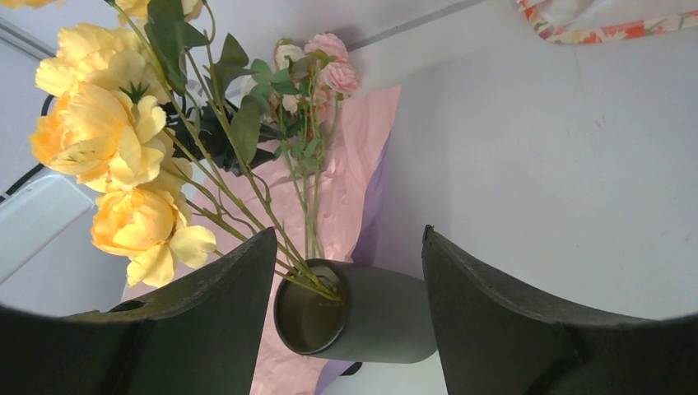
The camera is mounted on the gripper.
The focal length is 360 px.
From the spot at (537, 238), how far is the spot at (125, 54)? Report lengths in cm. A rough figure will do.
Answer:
roughly 41 cm
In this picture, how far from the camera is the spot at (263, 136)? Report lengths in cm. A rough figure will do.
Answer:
Approximately 56 cm.
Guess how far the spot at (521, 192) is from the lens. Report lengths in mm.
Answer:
424 mm.
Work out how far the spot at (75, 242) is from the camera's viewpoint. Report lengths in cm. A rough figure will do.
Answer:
Around 75 cm.
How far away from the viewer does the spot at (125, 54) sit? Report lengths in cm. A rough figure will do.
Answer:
Roughly 20 cm from the viewpoint.
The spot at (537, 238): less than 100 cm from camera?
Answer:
yes
